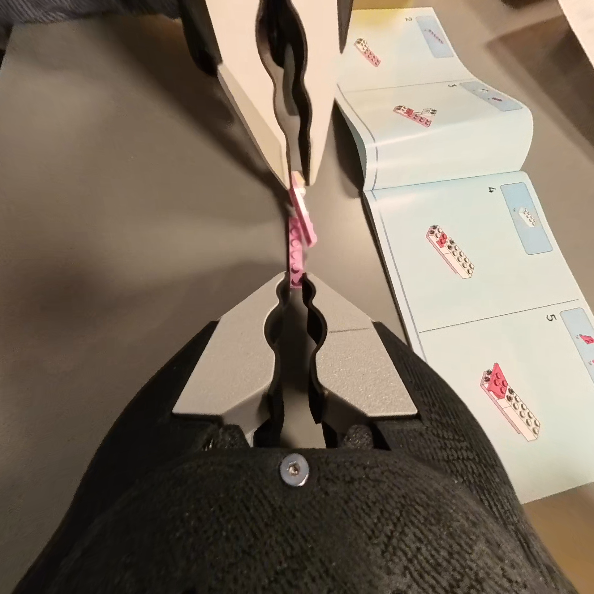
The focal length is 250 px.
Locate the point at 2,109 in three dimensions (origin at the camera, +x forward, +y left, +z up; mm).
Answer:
(173, 205, 130)

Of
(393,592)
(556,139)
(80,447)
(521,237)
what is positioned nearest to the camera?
(393,592)

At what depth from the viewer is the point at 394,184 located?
17.5cm

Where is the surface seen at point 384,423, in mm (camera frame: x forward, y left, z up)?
(63, -22, -32)

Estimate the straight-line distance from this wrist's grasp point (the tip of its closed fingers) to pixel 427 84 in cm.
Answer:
19.9

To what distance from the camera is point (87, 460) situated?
0.122 m

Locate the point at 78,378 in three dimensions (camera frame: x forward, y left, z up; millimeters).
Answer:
(132, 116, -43)

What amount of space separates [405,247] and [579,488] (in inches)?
6.30

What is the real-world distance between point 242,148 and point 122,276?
0.118 meters

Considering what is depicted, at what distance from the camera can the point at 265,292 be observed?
0.113 metres

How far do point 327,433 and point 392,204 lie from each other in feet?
0.495

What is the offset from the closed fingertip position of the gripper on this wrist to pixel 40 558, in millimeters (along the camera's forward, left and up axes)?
(-111, 43, -58)

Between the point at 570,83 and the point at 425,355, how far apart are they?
291 millimetres

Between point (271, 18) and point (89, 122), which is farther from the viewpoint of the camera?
point (89, 122)

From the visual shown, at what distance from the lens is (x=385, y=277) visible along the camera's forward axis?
0.160 m

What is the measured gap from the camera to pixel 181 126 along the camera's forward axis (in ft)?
0.592

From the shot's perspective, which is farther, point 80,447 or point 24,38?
point 24,38

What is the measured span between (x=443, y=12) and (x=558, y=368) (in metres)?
0.327

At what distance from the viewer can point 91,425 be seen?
0.415 feet

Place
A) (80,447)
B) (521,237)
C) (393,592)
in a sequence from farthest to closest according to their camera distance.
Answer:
1. (521,237)
2. (80,447)
3. (393,592)

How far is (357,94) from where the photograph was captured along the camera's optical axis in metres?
0.196

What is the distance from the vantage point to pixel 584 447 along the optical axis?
13.9 centimetres

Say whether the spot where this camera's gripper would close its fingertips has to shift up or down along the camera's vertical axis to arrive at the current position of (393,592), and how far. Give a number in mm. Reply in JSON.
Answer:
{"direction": "down", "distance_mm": 57}

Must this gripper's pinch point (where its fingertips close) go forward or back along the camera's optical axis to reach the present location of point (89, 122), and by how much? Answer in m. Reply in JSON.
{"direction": "forward", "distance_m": 0.022}

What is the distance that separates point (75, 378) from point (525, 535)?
180mm

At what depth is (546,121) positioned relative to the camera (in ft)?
0.680

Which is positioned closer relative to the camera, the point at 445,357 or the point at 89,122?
the point at 445,357
